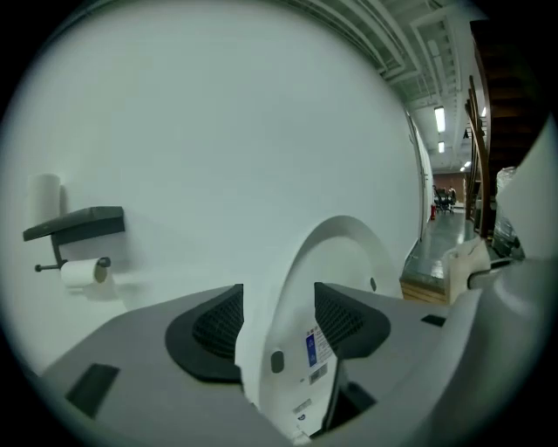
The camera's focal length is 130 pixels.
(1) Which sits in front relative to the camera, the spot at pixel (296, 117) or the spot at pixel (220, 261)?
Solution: The spot at pixel (220, 261).
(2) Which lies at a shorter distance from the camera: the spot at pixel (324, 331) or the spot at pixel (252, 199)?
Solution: The spot at pixel (324, 331).
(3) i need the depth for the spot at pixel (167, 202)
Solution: ~20.5 cm.
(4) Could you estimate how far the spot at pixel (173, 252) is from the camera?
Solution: ~21.5 cm.
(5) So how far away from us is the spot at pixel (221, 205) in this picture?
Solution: ~25.1 cm.
